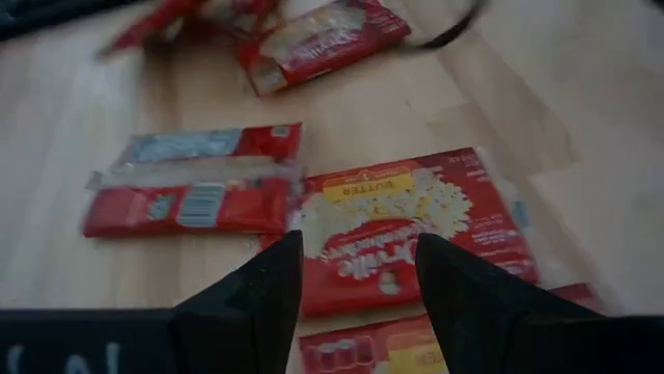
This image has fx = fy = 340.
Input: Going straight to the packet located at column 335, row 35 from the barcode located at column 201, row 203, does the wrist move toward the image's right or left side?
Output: Right
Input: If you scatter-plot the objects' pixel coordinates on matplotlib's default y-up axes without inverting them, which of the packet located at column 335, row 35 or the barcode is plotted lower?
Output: The packet
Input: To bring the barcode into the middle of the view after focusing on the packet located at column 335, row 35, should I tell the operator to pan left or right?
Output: Left
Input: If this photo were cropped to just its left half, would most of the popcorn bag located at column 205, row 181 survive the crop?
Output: Yes
